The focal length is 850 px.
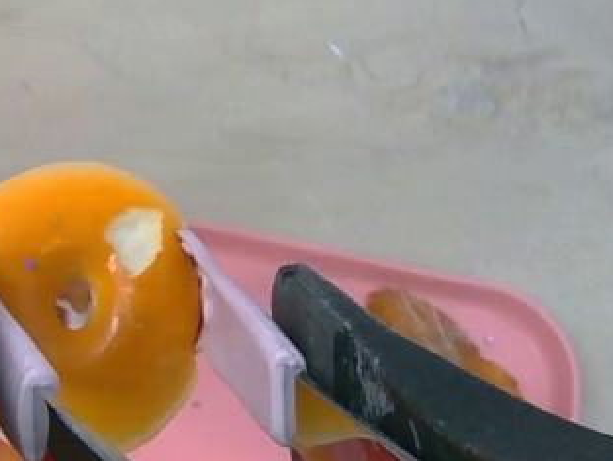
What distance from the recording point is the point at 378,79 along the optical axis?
398mm

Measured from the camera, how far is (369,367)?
0.101 metres

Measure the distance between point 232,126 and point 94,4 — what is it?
0.312 feet

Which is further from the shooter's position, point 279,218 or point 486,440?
point 279,218

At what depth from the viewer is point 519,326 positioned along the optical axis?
354mm

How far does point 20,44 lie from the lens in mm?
387

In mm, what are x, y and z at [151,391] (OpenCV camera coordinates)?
(-27, 27, 144)

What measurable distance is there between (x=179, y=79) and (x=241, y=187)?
62 mm

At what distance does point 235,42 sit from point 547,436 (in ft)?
1.113

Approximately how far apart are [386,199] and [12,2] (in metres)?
0.202

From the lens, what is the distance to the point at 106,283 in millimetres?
144

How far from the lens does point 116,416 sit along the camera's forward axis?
0.142 m

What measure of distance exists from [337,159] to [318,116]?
0.075 feet

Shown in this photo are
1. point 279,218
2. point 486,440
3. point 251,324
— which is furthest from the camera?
point 279,218

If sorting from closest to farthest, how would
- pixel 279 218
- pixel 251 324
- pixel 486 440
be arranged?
pixel 486 440 < pixel 251 324 < pixel 279 218

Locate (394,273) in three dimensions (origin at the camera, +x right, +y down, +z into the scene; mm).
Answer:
(33, 17, 354)

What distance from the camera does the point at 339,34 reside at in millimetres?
407

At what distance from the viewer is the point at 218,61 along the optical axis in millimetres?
394

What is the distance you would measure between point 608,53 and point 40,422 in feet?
1.196

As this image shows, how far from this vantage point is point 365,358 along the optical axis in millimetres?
103

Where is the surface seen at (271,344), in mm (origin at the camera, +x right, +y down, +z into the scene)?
(-6, 16, 124)

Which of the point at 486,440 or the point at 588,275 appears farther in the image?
the point at 588,275

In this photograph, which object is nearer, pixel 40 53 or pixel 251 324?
pixel 251 324
